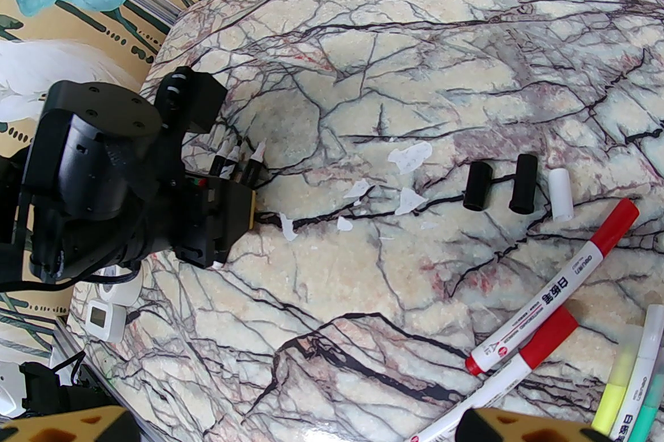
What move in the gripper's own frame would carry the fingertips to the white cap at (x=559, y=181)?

Right 15.6 cm / up 1.6 cm / forward 12.6 cm

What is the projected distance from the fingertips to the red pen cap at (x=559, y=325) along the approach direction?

Roughly 6.8 cm

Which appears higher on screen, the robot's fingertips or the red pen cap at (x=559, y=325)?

The red pen cap at (x=559, y=325)

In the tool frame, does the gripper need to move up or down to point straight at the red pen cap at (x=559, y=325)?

Down

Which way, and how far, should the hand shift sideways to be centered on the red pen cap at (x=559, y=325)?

Right 14.3 cm

